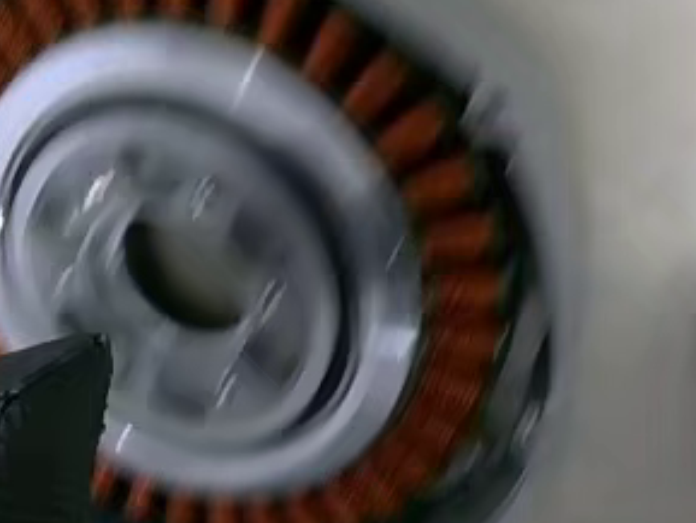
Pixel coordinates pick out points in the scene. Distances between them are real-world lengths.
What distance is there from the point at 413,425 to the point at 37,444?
0.04 m

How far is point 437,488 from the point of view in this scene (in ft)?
0.36

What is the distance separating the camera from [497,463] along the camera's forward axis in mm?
108

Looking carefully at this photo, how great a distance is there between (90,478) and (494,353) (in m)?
0.04

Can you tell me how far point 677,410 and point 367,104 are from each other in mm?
51

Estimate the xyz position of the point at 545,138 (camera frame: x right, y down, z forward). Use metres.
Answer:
(0.021, -0.013, 0.104)

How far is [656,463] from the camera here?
112 millimetres

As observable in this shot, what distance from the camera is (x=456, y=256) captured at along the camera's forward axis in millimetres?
98

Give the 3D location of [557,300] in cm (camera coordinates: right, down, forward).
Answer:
(2.3, 0.4, 10.8)

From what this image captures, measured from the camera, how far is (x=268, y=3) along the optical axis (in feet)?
0.31

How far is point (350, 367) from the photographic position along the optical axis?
0.342 ft

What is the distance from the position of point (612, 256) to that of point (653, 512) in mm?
31

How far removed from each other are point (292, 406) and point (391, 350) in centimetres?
1.4

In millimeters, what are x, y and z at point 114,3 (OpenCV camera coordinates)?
(-24, -27, 98)

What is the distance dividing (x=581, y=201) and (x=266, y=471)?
1.88 inches

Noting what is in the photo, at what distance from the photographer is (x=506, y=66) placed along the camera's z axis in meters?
0.10

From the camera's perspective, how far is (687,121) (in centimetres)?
10.2

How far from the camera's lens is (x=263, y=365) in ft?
0.35
